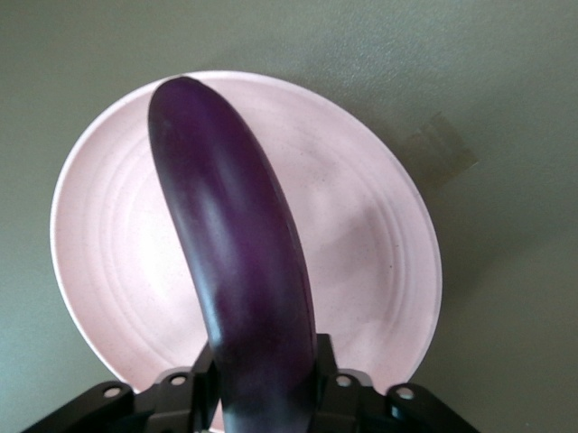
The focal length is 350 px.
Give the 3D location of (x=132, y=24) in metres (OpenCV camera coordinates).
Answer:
(-0.078, -0.096, 0.171)

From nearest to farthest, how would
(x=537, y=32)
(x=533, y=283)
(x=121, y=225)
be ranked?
(x=537, y=32) < (x=533, y=283) < (x=121, y=225)

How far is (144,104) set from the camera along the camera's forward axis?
160 mm

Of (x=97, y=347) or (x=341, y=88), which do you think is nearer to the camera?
(x=341, y=88)

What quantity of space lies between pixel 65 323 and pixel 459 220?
25.7 cm

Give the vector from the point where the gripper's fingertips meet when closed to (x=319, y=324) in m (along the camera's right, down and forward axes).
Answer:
(0.026, -0.005, 0.030)

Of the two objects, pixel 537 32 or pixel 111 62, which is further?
pixel 111 62

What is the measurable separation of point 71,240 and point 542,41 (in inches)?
9.55

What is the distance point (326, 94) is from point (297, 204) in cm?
5.4

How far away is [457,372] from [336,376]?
114mm

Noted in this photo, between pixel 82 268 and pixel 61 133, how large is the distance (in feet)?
0.253

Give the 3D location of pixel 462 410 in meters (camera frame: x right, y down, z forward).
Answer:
(0.100, 0.111, 0.202)

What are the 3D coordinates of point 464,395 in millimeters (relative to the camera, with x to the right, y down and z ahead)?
(99, 100, 199)

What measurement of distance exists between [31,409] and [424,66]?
1.176 ft

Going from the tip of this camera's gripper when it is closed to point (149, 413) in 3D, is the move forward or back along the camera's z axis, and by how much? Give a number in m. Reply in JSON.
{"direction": "back", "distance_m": 0.060}

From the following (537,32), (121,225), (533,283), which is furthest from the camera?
(121,225)

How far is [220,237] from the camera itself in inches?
4.02

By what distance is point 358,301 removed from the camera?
185 mm

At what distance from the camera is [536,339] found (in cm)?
18.1

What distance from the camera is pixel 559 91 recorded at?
0.481 feet

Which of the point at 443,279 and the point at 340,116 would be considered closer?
the point at 340,116

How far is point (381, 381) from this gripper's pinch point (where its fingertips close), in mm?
63

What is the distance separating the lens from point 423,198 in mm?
170

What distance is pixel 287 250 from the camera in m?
0.109

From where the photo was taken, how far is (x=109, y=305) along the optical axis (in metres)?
0.204

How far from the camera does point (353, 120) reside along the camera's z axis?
146mm

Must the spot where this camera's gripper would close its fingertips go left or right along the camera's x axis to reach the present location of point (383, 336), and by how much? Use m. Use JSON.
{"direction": "right", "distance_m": 0.058}
